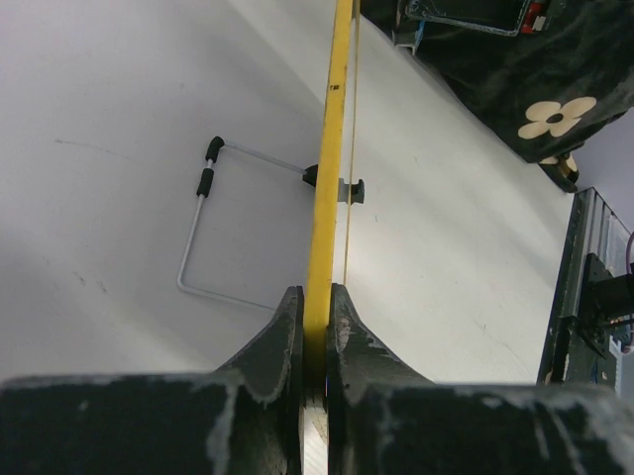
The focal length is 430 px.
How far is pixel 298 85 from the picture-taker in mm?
507

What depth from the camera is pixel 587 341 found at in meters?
0.640

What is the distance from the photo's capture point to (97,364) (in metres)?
0.288

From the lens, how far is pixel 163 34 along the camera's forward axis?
0.427 m

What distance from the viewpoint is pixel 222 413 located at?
1.36 inches

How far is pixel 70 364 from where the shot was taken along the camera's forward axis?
0.280 meters

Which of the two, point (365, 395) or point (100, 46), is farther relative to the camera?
point (100, 46)

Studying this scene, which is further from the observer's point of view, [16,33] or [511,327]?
[511,327]

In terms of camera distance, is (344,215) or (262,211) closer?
(262,211)

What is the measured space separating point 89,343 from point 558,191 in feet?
2.695

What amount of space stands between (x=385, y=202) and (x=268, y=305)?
21.3cm

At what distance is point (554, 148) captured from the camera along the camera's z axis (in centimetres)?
76.5

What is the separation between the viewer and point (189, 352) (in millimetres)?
323

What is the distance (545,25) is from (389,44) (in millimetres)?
395

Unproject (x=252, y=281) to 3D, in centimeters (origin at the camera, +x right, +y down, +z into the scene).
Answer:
(-5.7, 3.9, 37.5)

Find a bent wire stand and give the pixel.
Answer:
(205, 184)

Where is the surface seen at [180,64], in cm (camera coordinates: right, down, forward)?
(-13.5, -17.1, 42.4)

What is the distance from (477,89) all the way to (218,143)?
1.523 feet
